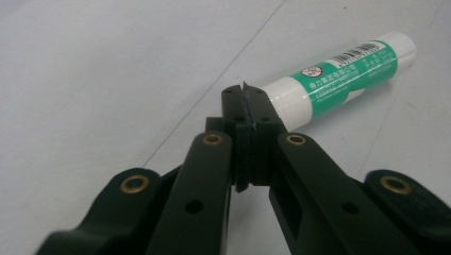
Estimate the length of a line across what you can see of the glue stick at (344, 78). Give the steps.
True span ~ 2.4 cm
Endpoints: (333, 57), (354, 98)
Apparent span = sqrt((354 - 333)**2 + (98 - 57)**2) = 46 px
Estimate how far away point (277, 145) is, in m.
0.078
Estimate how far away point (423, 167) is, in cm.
12.6
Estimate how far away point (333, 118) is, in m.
0.131
